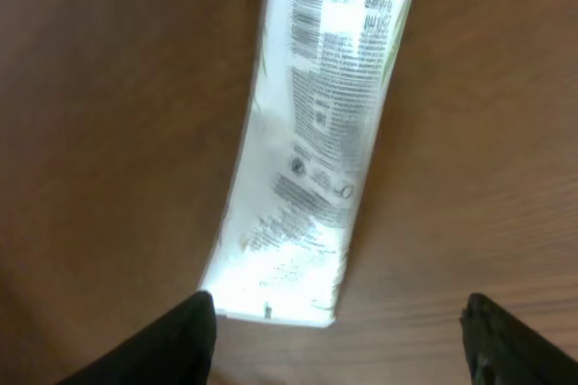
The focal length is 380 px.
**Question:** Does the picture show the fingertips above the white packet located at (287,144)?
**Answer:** No.

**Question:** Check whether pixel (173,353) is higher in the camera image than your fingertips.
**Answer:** No.

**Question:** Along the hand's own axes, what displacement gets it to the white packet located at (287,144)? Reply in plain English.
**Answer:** The end effector reaches the white packet located at (287,144) with its fingertips after moving 2.4 centimetres left, 0.8 centimetres up and 10.0 centimetres forward.

